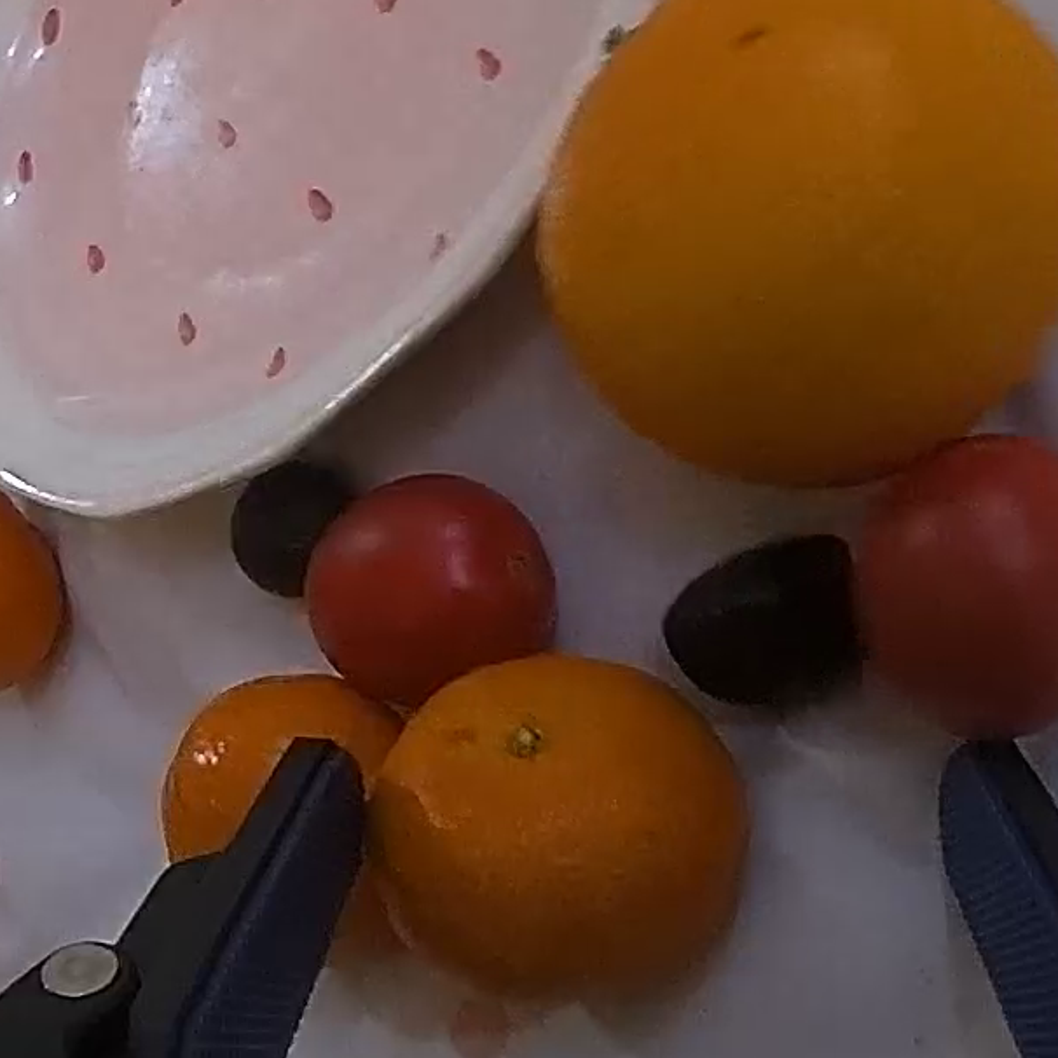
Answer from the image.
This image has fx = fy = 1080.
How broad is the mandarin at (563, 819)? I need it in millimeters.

43

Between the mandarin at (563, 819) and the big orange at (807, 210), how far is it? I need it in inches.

2.6

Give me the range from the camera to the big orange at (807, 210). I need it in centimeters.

9.3

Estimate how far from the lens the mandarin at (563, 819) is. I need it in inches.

4.3

